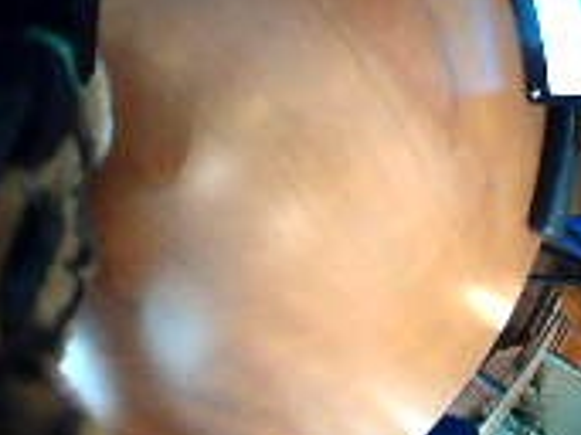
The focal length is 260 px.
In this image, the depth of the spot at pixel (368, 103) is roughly 9 cm.
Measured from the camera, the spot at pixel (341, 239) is 10 cm away.
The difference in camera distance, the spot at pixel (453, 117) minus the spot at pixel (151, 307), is 3 cm.
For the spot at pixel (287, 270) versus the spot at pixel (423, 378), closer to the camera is the spot at pixel (287, 270).
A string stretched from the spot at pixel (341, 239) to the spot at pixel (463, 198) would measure 8 cm.
